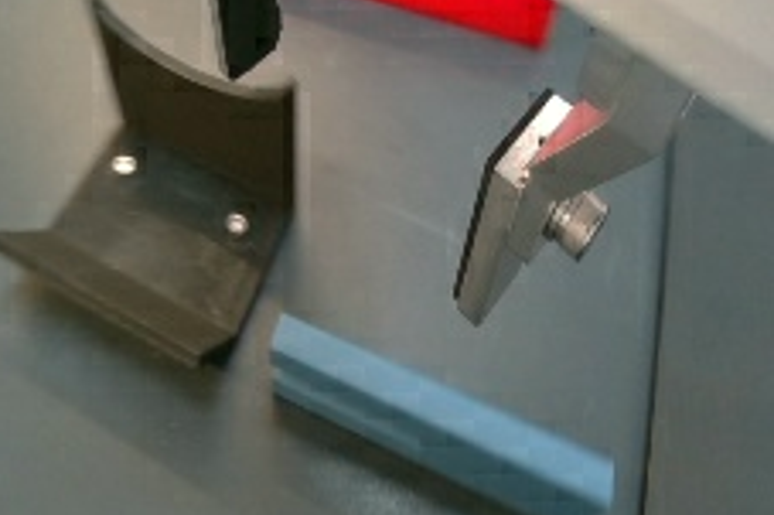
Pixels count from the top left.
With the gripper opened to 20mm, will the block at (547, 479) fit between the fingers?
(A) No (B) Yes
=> A
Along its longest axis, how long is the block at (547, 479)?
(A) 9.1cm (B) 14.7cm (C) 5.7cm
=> B
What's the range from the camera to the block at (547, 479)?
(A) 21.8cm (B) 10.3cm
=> A
